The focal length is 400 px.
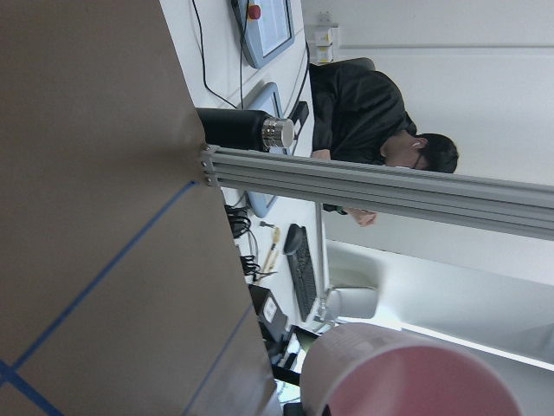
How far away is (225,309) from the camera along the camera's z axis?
0.819 m

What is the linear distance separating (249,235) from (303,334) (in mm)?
331

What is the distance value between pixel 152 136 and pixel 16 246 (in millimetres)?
219

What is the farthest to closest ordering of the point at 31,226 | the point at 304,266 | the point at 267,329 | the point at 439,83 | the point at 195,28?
the point at 439,83
the point at 304,266
the point at 267,329
the point at 195,28
the point at 31,226

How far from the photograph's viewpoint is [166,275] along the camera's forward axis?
626mm

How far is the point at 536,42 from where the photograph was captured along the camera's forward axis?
6.663ft

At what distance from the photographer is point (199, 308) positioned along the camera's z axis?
72.9 centimetres

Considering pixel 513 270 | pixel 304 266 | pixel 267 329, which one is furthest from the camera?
pixel 513 270

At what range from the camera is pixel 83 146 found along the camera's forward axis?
0.452m

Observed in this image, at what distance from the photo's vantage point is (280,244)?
129.2cm

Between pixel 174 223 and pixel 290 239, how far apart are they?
734 mm

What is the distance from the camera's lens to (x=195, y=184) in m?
0.649

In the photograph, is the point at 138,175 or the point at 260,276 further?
the point at 260,276

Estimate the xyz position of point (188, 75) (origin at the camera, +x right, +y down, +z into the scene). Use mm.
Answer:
(-166, -250, 749)

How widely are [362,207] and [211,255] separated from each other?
0.301 metres

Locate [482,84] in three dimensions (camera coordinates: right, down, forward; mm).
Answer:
(1151, -706, 2254)

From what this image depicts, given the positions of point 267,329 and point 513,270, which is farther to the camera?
point 513,270

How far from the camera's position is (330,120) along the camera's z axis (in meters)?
1.418

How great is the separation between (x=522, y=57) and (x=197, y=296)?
2.192 meters

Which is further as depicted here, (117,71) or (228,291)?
(228,291)

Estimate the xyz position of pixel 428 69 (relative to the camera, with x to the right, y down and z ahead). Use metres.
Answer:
(0.869, -0.810, 2.320)

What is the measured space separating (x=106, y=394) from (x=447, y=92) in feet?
7.820

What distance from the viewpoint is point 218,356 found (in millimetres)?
829
